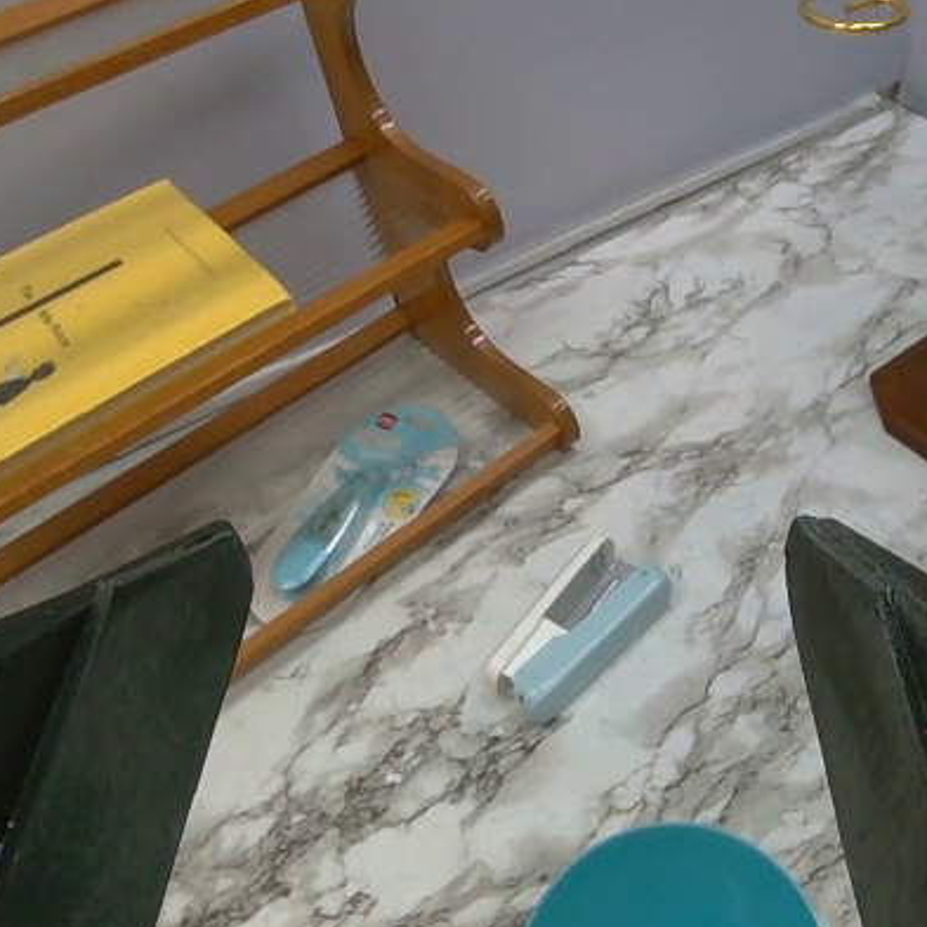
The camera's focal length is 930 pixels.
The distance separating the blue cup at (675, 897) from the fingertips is 17.8 centimeters.
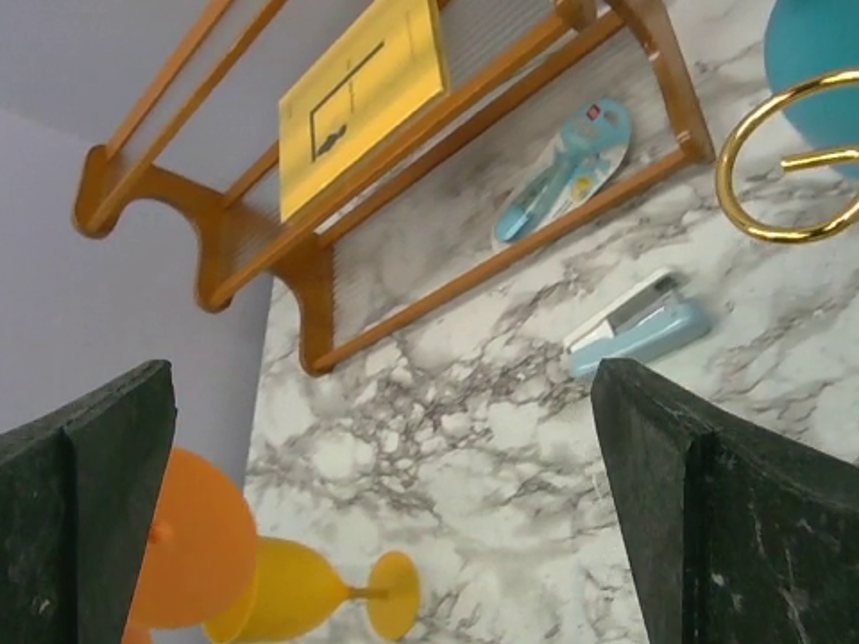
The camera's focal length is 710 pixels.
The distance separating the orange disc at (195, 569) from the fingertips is 14.0 centimeters.
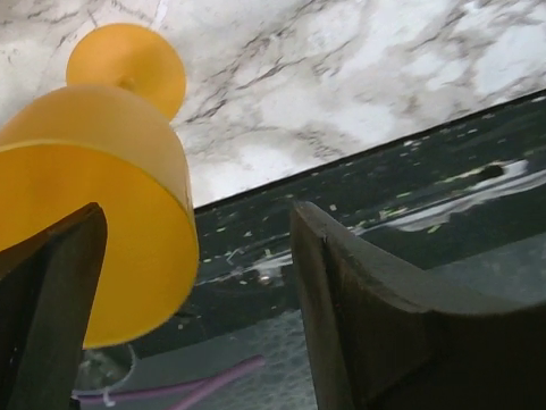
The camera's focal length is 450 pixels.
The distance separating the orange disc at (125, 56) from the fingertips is 15.6 centimeters.
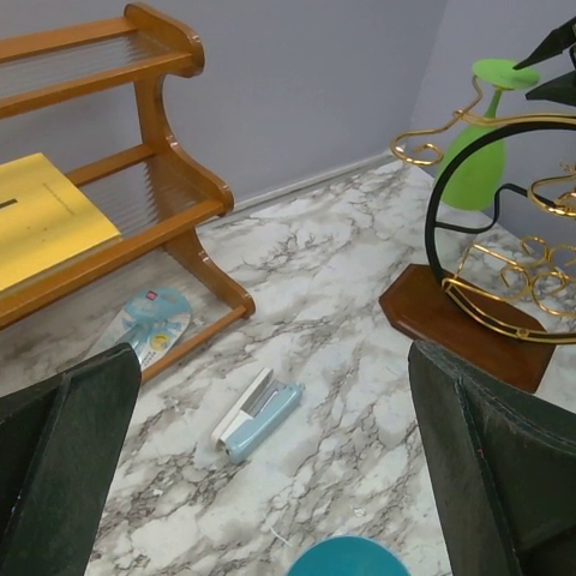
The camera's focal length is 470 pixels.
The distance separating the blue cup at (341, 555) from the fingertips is 19.7 centimeters.
